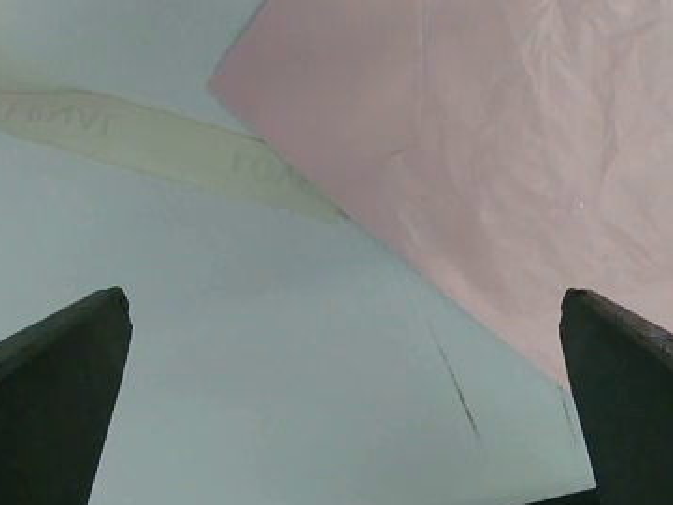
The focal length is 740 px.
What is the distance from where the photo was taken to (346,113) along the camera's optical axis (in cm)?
26.5

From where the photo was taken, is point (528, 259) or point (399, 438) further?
point (399, 438)

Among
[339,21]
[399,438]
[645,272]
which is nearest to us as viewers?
[339,21]

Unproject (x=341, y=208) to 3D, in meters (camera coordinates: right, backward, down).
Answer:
(0.002, -0.282, -0.017)

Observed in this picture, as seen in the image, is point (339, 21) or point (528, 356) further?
point (528, 356)

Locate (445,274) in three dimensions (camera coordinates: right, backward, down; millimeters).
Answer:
(43, -288, 8)

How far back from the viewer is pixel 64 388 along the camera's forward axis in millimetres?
118

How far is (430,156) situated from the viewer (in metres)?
0.268

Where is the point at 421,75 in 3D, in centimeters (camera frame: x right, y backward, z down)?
(3.0, -25.6, -6.3)

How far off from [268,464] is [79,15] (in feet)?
0.680

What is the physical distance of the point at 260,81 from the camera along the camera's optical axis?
264 mm

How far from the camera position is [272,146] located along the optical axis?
274mm

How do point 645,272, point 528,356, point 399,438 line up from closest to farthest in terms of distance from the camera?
point 645,272, point 528,356, point 399,438

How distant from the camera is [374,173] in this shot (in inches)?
10.75

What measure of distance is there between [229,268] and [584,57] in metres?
0.157

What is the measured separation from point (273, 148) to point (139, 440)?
0.519 feet

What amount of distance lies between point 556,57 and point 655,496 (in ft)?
0.588

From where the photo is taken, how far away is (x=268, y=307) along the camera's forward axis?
1.000 ft

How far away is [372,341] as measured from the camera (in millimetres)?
306

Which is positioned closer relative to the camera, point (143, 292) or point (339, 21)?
point (339, 21)

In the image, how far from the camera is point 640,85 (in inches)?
9.81

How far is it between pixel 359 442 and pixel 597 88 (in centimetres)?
18.0

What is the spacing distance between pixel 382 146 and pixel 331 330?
82 mm
